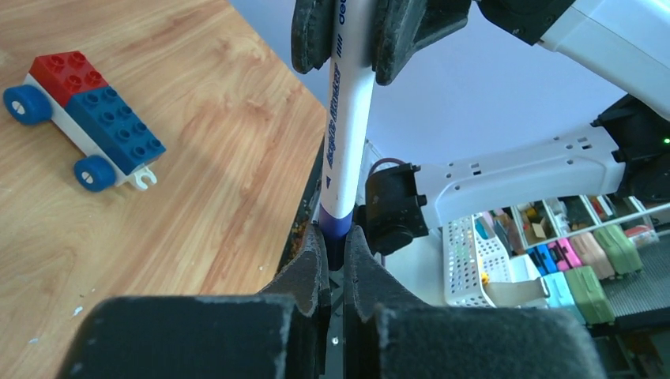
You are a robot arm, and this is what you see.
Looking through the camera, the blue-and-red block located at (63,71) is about 9.5 inches away.
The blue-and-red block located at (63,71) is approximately 1.4 inches in width.
